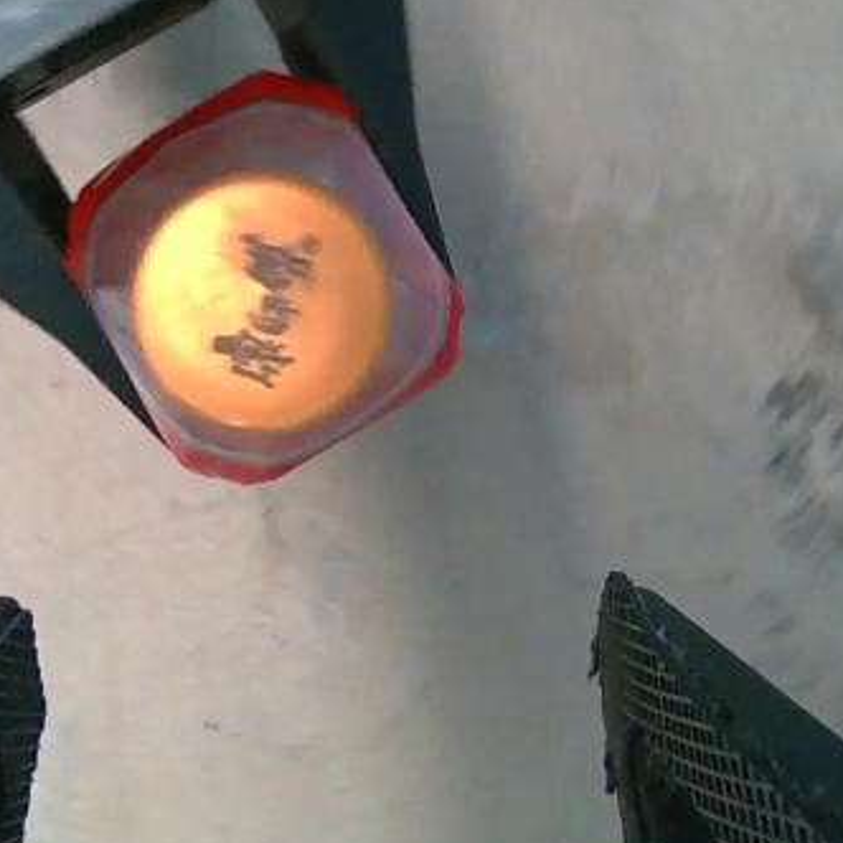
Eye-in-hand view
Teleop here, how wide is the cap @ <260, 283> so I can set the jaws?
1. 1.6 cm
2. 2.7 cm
2
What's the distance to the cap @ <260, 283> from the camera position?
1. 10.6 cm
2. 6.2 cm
1
